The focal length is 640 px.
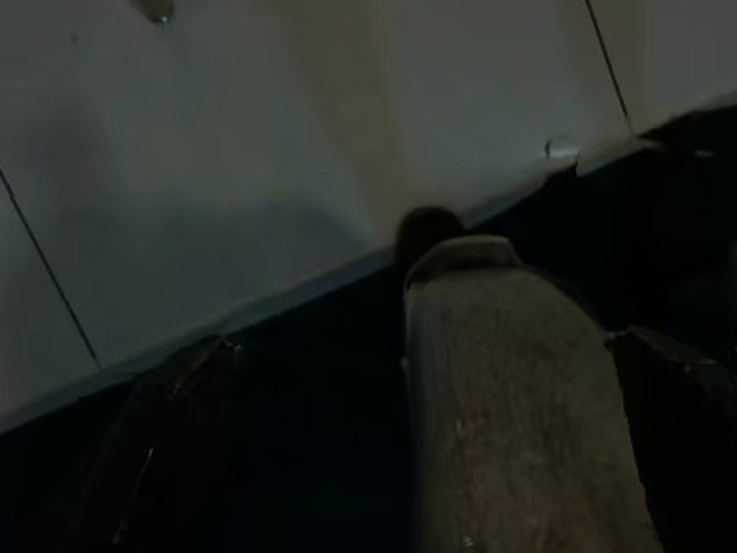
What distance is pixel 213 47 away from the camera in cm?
57.8

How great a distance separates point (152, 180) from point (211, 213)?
62mm

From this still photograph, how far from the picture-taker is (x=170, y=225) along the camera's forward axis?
59.7 centimetres

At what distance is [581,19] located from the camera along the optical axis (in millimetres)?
578

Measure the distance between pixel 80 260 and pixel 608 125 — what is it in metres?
0.510

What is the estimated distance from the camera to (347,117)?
58.9cm

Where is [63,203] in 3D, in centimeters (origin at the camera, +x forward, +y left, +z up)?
(59.5, 28.3, 6.8)

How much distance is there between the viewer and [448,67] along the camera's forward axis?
584 mm

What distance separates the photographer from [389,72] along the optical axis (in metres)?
0.585

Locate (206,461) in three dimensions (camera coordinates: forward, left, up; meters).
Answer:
(0.091, 0.023, -0.026)

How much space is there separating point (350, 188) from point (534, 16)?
232mm

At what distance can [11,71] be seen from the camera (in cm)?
58.0

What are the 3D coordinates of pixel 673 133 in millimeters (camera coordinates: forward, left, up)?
(586, -286, 134)

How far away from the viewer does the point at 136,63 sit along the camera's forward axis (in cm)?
57.8

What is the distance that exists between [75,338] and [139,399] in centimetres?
57.9

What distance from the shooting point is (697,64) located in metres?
0.581

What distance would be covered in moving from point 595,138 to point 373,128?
20.8cm

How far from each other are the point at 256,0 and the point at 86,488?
1.881 feet

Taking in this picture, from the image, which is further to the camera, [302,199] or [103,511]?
[302,199]
